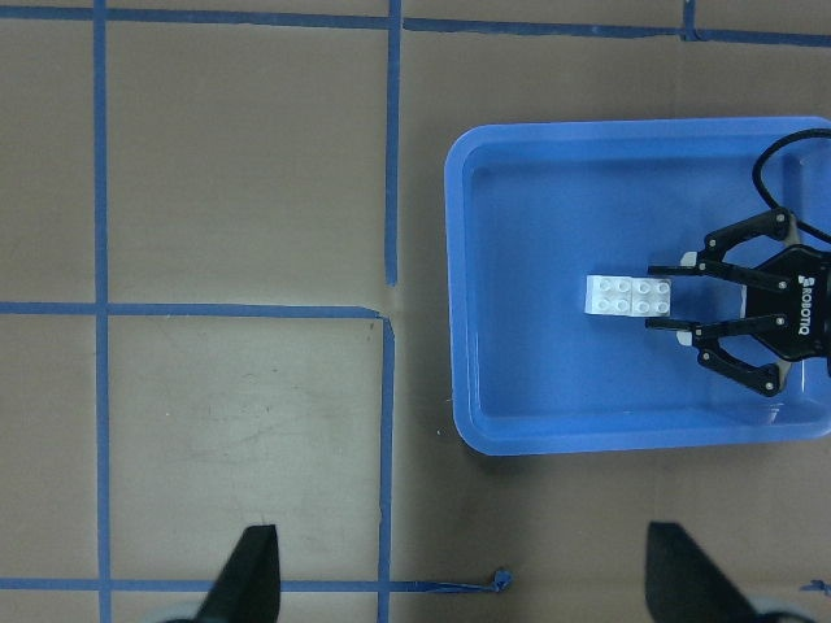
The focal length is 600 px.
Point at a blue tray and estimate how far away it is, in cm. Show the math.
Position in the image: (555, 204)
Endpoints: (637, 122), (645, 446)
Size in pixels = sqrt((645 - 637)**2 + (446 - 122)**2) = 324 px
Real size ~ 26.3 cm
Depth = focal length * real size / size in pixels = 600 * 26.3 / 324 = 48.7 cm
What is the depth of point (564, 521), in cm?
53.0
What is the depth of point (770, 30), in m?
0.509
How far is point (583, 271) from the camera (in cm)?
51.6
